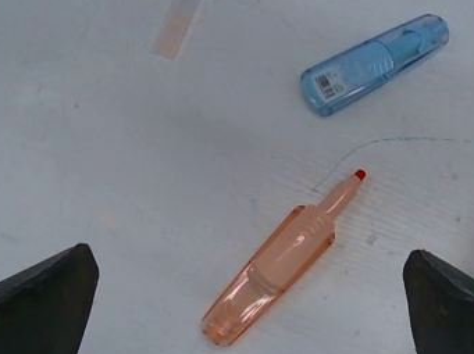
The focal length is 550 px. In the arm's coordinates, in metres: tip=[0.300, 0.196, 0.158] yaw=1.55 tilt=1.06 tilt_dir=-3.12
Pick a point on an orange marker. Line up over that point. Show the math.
Orange marker: at (303, 236)
Where the gripper would land: (277, 279)
Offset right in the image ≈ 0.014 m
Offset up in the image ≈ 0.021 m
Image right, in the arm's axes = (cos(yaw), sin(yaw)) = (cos(1.55), sin(1.55)) = (0.021, 1.000)
Image up, in the arm's axes = (-sin(yaw), cos(yaw)) = (-1.000, 0.021)
Move = offset right · image right + offset up · image up = 0.014 · (0.021, 1.000) + 0.021 · (-1.000, 0.021) = (-0.021, 0.014) m
Goal = tip + move = (0.300, 0.196) + (-0.021, 0.014) = (0.279, 0.210) m
Distance to move = √((-0.021)² + 0.014²) = 0.025 m
Lined up already (within 0.02 m)? 0.025 ≥ 0.02, so no
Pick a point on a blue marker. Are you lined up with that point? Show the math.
Blue marker: at (337, 82)
Where the gripper would land: (277, 279)
Offset right in the image ≈ 0.032 m
Offset up in the image ≈ 0.103 m
Image right, in the arm's axes = (cos(yaw), sin(yaw)) = (cos(1.55), sin(1.55)) = (0.021, 1.000)
Image up, in the arm's axes = (-sin(yaw), cos(yaw)) = (-1.000, 0.021)
Move = offset right · image right + offset up · image up = 0.032 · (0.021, 1.000) + 0.103 · (-1.000, 0.021) = (-0.102, 0.034) m
Goal = tip + move = (0.300, 0.196) + (-0.102, 0.034) = (0.198, 0.230) m
Distance to move = √((-0.102)² + 0.034²) = 0.108 m
Lined up (within 0.02 m)? 0.108 ≥ 0.02, so no
